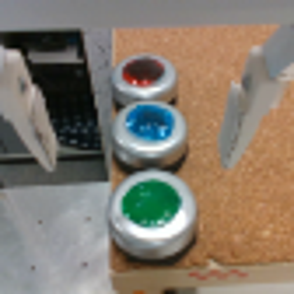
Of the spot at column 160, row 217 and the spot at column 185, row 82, the spot at column 160, row 217 is higher.
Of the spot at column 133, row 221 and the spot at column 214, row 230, the spot at column 214, row 230 is lower.
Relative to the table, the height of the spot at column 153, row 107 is 4 cm.
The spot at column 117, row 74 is 4 cm above the table.
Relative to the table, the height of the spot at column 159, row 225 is 4 cm.
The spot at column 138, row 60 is 4 cm above the table.
